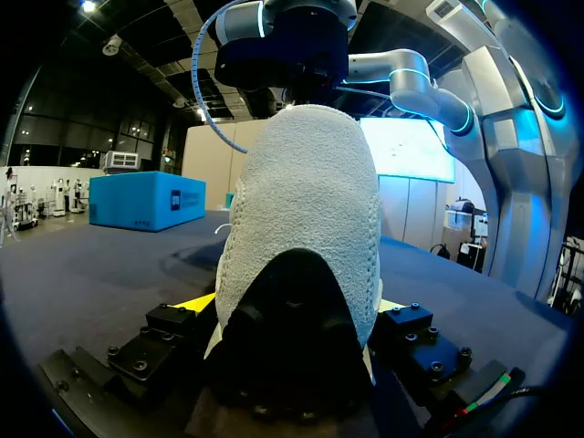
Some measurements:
Question: what is distance of point 412,125 to the camera
(Unit: feet) Just the number.
Answer: 5.0

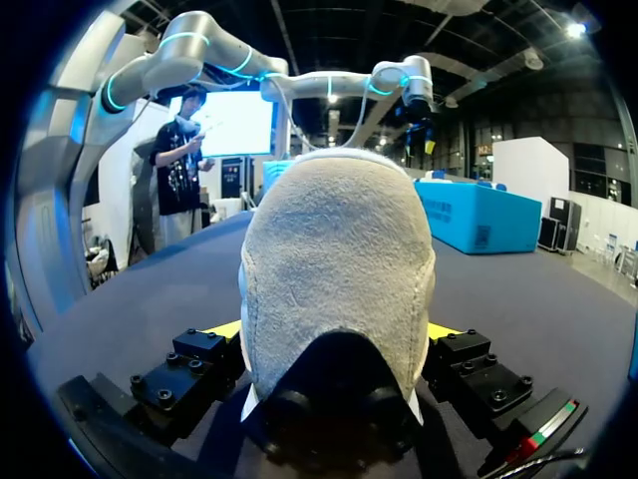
Question: what is distance of point 215,211 to the camera
(Unit: feet) Just the number.
Answer: 12.9

